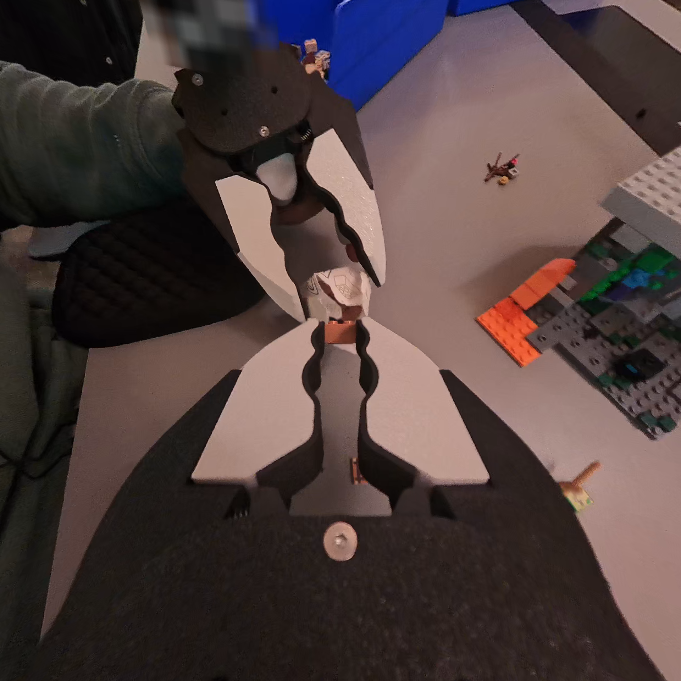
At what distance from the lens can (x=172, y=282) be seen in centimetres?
23.4

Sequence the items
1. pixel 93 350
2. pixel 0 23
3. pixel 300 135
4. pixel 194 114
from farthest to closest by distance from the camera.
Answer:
pixel 0 23 → pixel 93 350 → pixel 300 135 → pixel 194 114

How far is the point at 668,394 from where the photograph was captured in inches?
7.65

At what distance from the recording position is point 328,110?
0.540 feet

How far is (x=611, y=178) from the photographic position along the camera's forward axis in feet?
0.917

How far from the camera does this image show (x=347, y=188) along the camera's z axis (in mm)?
169

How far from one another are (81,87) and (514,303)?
1.297 ft

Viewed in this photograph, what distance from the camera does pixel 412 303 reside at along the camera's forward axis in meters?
0.237

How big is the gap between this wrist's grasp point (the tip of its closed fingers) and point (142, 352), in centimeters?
18.4

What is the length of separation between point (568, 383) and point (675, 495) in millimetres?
82

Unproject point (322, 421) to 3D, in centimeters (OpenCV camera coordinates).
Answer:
(-1.2, 5.8, 20.3)

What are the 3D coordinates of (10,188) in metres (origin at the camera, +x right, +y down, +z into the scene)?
(-0.294, -0.135, 0.255)

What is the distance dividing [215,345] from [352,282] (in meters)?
0.128

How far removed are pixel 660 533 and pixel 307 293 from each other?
252mm

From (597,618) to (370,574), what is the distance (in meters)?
0.036

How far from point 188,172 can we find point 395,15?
31.9cm

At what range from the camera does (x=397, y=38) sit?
0.326 meters

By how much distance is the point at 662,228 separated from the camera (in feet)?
0.464

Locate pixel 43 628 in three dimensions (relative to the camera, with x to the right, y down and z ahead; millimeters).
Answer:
(-169, 164, 163)

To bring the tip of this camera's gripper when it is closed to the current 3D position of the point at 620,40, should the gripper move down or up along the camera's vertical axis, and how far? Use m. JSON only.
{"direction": "up", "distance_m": 0.383}

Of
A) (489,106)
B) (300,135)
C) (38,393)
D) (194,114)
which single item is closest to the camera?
(194,114)

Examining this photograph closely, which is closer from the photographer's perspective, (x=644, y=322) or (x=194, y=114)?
(x=194, y=114)

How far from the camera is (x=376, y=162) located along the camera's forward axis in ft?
1.007

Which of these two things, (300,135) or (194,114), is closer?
(194,114)

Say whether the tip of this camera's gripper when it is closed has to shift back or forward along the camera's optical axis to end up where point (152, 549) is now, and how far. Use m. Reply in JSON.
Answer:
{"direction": "back", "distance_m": 0.092}

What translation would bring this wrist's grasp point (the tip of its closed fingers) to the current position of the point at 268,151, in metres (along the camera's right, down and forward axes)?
(-0.043, -0.103, 0.026)

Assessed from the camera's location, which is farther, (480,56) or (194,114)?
(480,56)
